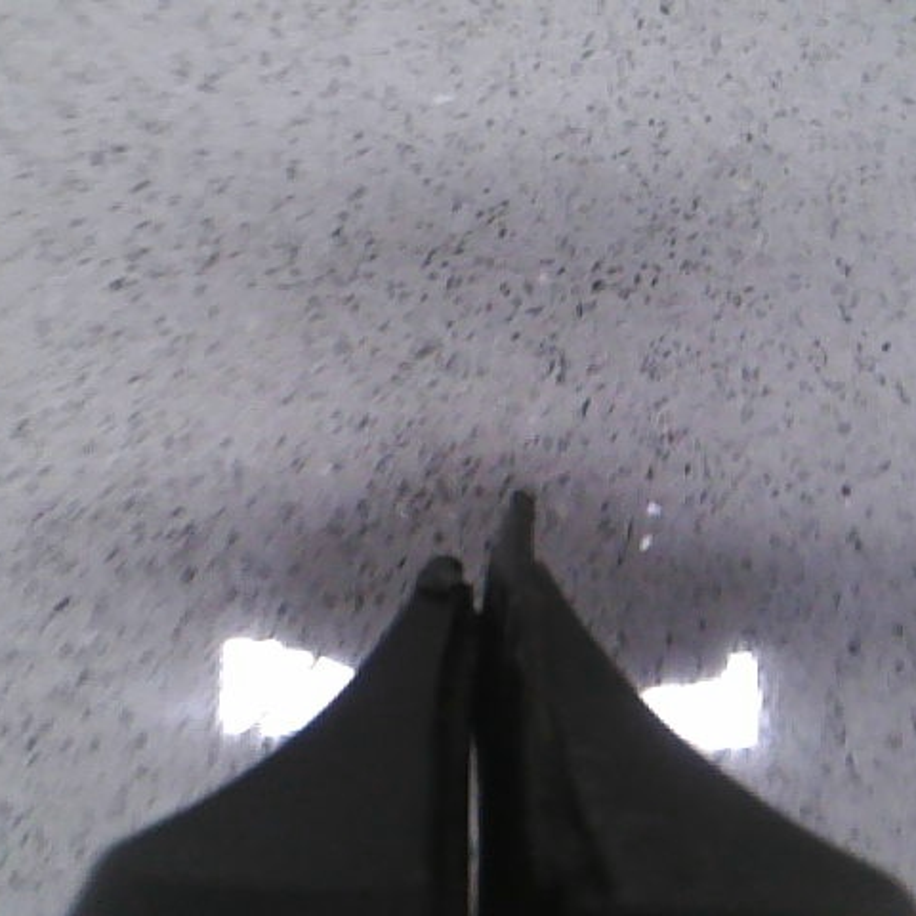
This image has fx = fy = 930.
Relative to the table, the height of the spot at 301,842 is 14cm.
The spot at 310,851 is 14cm above the table.
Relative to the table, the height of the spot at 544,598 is 9cm.
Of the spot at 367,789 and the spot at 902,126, the spot at 902,126 is lower.
